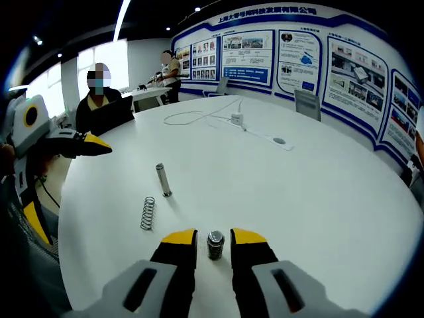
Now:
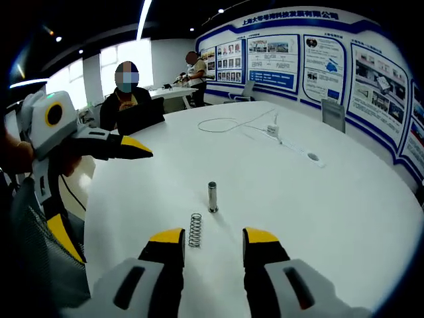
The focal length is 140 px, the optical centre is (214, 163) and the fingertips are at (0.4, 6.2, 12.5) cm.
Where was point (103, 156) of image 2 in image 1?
[70, 154]
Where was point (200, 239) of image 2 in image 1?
[152, 222]
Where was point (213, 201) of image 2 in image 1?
[164, 183]
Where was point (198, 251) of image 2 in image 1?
[150, 234]
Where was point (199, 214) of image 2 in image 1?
[153, 197]
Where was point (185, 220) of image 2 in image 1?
[141, 205]
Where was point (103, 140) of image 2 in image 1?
[70, 139]
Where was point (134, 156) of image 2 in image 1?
[97, 153]
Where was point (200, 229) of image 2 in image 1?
[153, 212]
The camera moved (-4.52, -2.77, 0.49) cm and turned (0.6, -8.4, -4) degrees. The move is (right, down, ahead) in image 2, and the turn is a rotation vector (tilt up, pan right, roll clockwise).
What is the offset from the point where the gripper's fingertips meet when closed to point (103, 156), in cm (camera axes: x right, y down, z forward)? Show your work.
Same point in image 1: (70, 154)
Lens distortion: too large to triangulate
Depth by eye ≈ 14.2 cm
Right of the camera ≈ -14.9 cm
Down from the camera ≈ -1.1 cm
Offset = (right, down, depth) − fingertips = (-14.9, -1.1, 14.2) − (0.4, 6.2, 12.5) = (-15.3, -7.3, 1.7) cm
If I closed now, would that point be between the fingertips? no
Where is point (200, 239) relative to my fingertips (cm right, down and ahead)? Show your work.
Same point in image 1: (152, 222)
Lens distortion: too large to triangulate
Depth by eye ≈ 17.7 cm
Right of the camera ≈ -2.1 cm
Down from the camera ≈ 10.8 cm
Offset = (right, down, depth) − fingertips = (-2.1, 10.8, 17.7) − (0.4, 6.2, 12.5) = (-2.5, 4.6, 5.2) cm
If I closed now, would that point be between the fingertips? no
